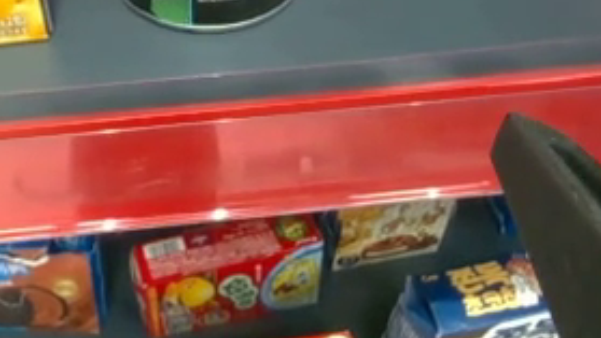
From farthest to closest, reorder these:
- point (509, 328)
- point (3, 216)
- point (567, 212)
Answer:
1. point (509, 328)
2. point (3, 216)
3. point (567, 212)

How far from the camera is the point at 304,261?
0.55m

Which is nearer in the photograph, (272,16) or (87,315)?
(272,16)

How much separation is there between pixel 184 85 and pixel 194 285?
328 mm

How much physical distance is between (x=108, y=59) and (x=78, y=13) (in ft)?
0.08

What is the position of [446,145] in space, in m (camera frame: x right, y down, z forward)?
(0.046, -0.008, 0.244)

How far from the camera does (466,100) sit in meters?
0.24

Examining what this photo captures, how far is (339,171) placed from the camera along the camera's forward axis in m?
0.24

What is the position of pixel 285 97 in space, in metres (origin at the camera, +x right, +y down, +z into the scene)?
(-0.006, -0.023, 0.229)

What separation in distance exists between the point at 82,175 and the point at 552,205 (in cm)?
14.6

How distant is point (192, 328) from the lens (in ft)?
1.85

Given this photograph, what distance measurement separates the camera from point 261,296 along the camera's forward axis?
559mm

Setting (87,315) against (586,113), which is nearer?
(586,113)

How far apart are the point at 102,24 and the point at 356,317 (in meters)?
0.41

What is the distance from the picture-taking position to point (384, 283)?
0.61 metres

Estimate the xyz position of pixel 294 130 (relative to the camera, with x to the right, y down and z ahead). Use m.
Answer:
(-0.003, -0.012, 0.227)

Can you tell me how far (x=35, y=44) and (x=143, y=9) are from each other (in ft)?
0.12

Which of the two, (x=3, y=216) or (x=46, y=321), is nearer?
(x=3, y=216)

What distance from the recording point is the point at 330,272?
0.61 meters

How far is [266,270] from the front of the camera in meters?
0.54

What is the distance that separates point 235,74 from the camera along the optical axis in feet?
0.74

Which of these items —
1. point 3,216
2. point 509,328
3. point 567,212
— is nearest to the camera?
point 567,212

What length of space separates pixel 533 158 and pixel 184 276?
418 millimetres
